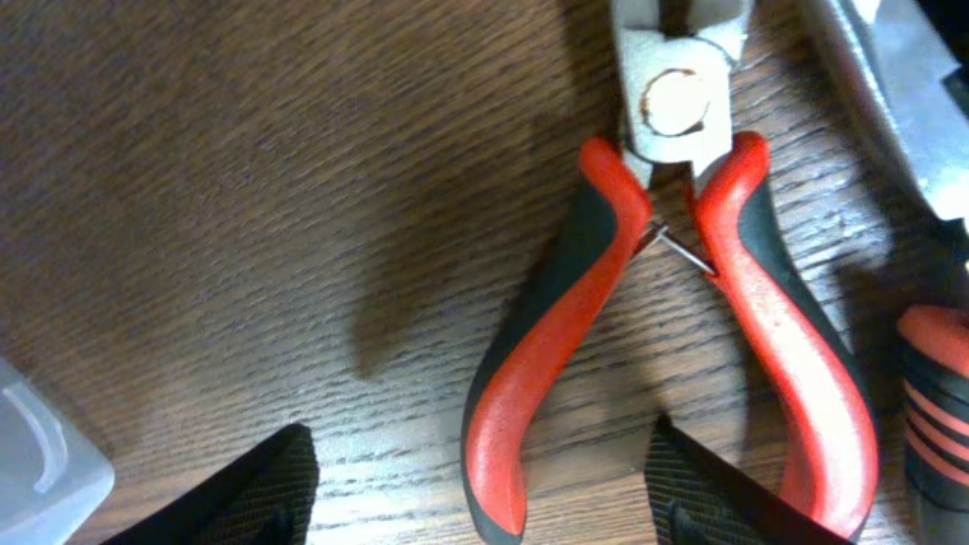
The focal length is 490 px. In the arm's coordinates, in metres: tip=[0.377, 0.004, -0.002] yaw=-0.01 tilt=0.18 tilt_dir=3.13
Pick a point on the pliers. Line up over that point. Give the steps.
Pliers: pixel (674, 67)
Spot straight below the gripper: (479, 450)
Offset right in the image ≈ 0.024 m
Offset up in the image ≈ 0.069 m
Image right, in the arm's axes = (cos(yaw), sin(yaw)) = (cos(-0.01), sin(-0.01)) = (1.000, -0.010)
Image up, in the arm's axes = (-sin(yaw), cos(yaw)) = (0.010, 1.000)
Move = offset right × image right + offset up × image up = 0.024 × (1.000, -0.010) + 0.069 × (0.010, 1.000) = (0.025, 0.069) m
Target = tip + move = (0.377, 0.004) + (0.025, 0.069) = (0.402, 0.073) m
Length of the move = √(0.025² + 0.069²) = 0.073 m
Already lined up (within 0.02 m)? 0.073 ≥ 0.02, so no
